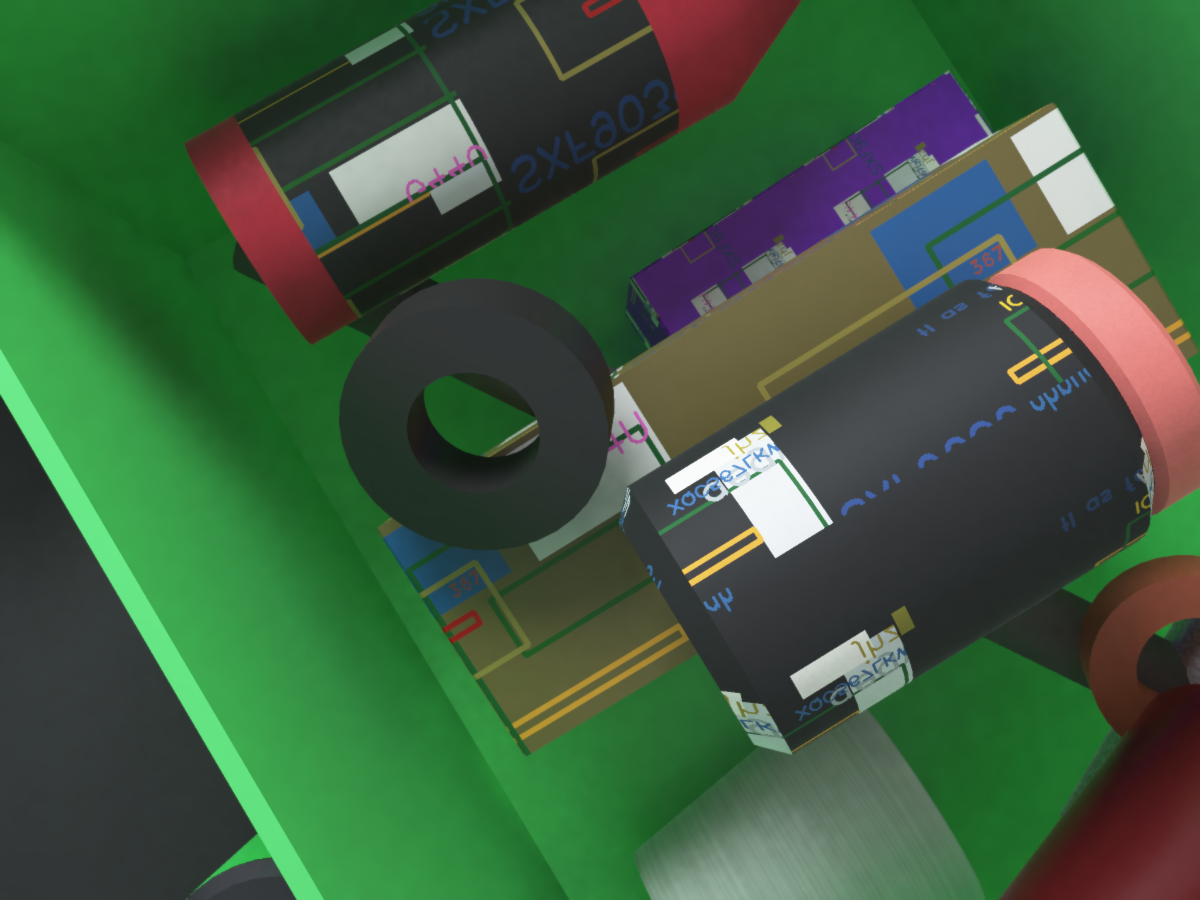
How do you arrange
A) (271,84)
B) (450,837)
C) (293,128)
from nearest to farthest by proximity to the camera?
1. (293,128)
2. (450,837)
3. (271,84)

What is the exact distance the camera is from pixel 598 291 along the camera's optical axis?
0.451 meters

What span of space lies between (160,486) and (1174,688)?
267mm

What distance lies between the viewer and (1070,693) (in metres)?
0.441

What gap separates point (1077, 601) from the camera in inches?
14.39

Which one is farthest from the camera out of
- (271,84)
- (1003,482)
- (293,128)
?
(271,84)

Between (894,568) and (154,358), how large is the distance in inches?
8.38

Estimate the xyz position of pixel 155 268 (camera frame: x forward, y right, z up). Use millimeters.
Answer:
(396, -149, 61)

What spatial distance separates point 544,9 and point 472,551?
0.468 ft

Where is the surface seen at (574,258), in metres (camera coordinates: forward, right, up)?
(0.452, -0.010, 0.073)

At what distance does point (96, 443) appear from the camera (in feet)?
0.821

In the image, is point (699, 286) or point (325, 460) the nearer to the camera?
point (699, 286)

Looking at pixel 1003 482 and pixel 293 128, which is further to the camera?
pixel 293 128

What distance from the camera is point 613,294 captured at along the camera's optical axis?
0.451 m

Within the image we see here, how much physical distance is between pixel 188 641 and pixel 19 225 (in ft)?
0.397

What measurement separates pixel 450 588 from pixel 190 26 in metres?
0.165

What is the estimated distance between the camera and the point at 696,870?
1.224ft

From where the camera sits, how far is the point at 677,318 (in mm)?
380

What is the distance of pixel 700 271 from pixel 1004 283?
0.133m

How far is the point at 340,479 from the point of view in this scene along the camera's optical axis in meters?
0.446

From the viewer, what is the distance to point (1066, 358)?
237 mm

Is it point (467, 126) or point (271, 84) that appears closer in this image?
point (467, 126)

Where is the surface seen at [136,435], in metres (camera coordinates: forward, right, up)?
(0.278, -0.109, 0.003)
